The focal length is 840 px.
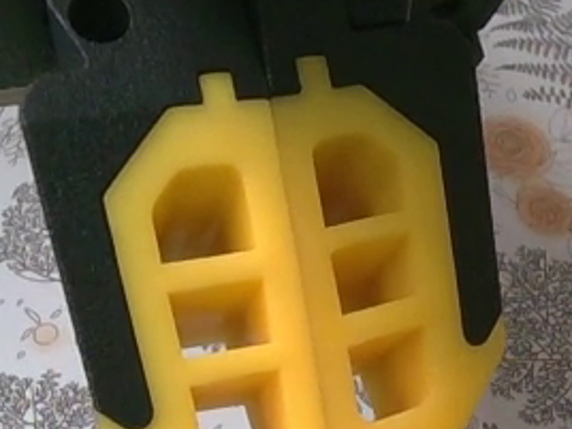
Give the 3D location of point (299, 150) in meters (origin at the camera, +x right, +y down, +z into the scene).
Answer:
(0.002, -0.007, 0.099)

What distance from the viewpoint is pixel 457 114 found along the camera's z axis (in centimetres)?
10.5

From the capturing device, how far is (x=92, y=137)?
9.4 cm

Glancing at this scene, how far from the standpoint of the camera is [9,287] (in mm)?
338

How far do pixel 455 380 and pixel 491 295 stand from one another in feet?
0.040

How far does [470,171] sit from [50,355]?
24.7cm

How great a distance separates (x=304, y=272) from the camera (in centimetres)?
10.0

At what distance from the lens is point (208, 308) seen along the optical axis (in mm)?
103

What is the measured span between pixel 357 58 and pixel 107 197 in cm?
3.3

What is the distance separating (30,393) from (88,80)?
0.779 feet

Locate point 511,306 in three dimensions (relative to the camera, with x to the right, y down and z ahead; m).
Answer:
(0.093, 0.038, 0.336)

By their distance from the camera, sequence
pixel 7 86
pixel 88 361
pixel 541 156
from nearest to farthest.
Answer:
pixel 88 361 < pixel 7 86 < pixel 541 156

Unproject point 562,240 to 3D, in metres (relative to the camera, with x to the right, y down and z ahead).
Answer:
(0.122, 0.011, 0.360)

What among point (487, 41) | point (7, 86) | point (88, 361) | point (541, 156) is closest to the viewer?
point (88, 361)

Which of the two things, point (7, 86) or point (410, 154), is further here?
point (7, 86)

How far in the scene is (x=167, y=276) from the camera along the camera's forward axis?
9.4 centimetres

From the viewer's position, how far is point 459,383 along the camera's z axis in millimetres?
105

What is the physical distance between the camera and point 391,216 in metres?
0.103

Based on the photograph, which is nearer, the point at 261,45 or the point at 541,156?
the point at 261,45

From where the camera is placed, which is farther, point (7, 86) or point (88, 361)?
point (7, 86)

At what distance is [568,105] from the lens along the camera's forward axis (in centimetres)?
41.7

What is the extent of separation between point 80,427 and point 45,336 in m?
0.042

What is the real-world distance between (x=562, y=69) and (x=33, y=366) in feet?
0.974
